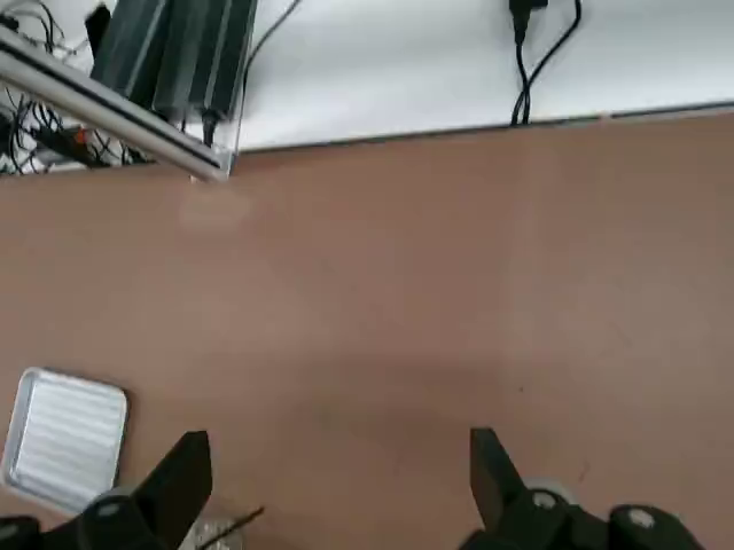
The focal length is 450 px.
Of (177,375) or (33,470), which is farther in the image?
(33,470)

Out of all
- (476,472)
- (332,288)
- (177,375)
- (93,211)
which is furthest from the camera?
(93,211)

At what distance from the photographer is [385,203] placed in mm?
577

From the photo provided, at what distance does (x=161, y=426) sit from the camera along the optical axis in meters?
0.657

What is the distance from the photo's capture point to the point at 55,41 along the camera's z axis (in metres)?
0.911

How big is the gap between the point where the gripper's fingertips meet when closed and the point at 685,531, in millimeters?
99

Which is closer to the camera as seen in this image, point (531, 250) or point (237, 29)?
point (531, 250)

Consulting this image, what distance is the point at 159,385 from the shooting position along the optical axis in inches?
26.36

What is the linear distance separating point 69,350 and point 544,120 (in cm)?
81.4

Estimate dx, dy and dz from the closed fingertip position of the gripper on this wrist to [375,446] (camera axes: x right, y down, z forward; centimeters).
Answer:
(1.7, 15.0, 38.0)

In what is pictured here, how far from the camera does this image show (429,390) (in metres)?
0.522

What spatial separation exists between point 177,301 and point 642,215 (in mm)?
630

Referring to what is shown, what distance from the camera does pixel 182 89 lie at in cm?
67.2

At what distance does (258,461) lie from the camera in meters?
0.591

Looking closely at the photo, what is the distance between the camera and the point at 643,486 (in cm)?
43.1

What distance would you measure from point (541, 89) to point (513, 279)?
0.229 metres

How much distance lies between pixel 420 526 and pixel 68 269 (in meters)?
0.720

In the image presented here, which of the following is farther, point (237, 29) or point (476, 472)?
point (237, 29)

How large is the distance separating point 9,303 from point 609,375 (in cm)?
99.9

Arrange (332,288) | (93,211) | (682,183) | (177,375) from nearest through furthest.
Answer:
1. (682,183)
2. (332,288)
3. (177,375)
4. (93,211)

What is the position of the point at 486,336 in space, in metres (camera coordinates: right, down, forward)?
(0.135, 0.068, 0.507)

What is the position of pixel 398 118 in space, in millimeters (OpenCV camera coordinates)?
(40, -212, 591)

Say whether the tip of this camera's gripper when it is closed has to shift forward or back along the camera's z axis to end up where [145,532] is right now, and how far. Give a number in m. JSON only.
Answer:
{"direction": "back", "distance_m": 0.072}

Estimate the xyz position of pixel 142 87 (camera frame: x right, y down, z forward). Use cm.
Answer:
(-36.2, -30.4, 70.6)

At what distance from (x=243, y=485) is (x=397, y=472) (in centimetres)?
21.9

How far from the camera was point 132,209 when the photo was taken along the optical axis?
74.6cm

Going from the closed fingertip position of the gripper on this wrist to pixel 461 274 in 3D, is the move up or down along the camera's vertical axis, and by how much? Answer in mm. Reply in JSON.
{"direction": "up", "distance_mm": 58}
